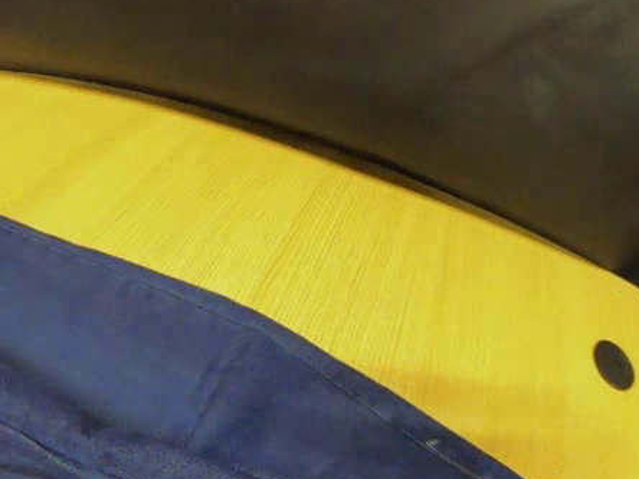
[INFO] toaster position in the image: No toaster in this image.
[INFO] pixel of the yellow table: x=340, y=240
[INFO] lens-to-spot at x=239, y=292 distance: 29 cm.
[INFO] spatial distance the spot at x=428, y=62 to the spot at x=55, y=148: 32 cm.
